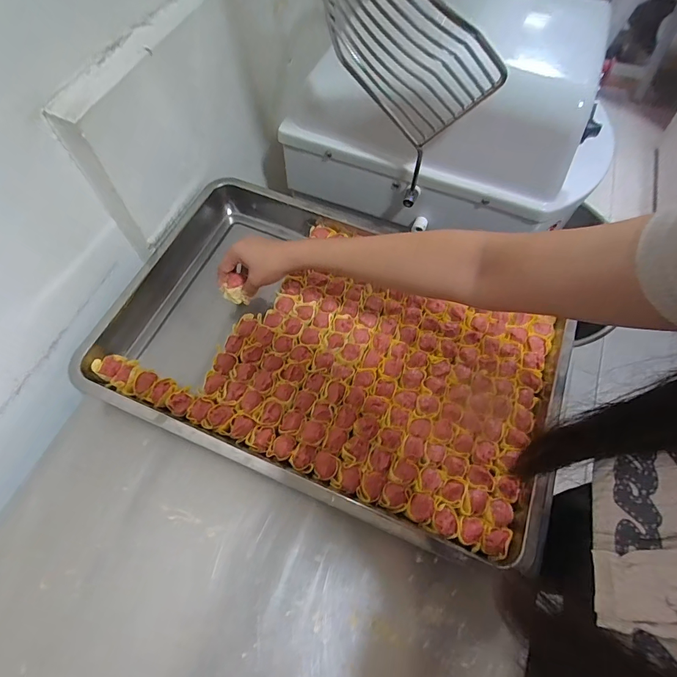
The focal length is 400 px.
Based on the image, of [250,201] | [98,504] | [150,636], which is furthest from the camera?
[250,201]

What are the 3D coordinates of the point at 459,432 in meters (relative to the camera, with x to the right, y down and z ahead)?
(0.149, 0.116, 0.493)

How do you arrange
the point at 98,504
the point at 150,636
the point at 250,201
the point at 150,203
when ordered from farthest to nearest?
1. the point at 250,201
2. the point at 150,203
3. the point at 98,504
4. the point at 150,636

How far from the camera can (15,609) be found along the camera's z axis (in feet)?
1.422

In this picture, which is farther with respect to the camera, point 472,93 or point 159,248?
point 159,248

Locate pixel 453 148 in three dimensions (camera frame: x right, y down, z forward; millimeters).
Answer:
(160, -265, 559)

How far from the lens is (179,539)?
1.543 feet

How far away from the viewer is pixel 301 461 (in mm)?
475

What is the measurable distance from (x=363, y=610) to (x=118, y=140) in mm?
617

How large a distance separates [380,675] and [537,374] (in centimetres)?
38.9

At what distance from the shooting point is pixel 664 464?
226 millimetres

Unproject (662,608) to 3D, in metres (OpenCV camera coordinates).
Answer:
(0.164, 0.137, 0.203)

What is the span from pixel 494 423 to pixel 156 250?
0.533 m

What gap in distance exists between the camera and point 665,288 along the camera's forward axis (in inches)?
9.52

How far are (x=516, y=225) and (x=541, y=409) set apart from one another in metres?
0.288

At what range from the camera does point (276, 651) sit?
422mm

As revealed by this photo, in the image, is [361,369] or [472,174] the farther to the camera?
[472,174]

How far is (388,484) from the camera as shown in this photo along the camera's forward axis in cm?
46.7

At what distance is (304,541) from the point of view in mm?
464

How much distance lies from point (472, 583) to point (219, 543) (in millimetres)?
292

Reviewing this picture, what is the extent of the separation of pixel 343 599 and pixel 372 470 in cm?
14.0

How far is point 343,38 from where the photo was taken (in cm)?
50.1

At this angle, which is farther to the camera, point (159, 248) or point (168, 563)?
point (159, 248)
